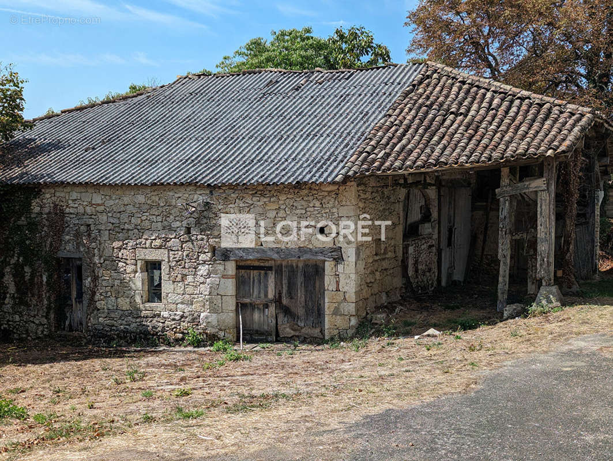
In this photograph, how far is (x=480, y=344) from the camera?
28.5 feet

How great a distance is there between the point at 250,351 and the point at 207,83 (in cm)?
801

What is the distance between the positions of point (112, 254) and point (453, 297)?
7.26 m

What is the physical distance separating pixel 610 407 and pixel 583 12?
14.3m

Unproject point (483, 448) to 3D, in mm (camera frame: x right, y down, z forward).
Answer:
(1500, 1844, 5105)

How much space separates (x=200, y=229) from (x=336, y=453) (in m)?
6.87

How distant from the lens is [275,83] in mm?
14820

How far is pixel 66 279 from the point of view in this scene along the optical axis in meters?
12.7

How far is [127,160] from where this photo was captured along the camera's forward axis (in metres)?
12.4

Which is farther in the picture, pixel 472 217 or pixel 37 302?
pixel 472 217

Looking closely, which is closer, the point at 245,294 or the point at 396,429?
the point at 396,429

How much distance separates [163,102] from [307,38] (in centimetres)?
1125

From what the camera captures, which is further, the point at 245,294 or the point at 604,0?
the point at 604,0

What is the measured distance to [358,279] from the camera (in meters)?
10.7

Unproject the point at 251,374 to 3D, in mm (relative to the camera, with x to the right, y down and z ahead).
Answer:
(-801, 2104, 8812)

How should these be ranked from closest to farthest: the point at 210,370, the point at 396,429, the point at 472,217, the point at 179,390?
1. the point at 396,429
2. the point at 179,390
3. the point at 210,370
4. the point at 472,217

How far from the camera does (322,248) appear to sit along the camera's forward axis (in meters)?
10.7

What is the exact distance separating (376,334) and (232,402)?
160 inches

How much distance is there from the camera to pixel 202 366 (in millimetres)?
9672

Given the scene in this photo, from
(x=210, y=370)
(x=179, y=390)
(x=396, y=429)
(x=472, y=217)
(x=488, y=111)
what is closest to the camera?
(x=396, y=429)

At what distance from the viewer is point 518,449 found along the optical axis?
5.04 meters

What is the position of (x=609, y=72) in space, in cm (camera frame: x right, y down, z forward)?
(895, -465, 1778)

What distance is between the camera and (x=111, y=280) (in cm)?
1208
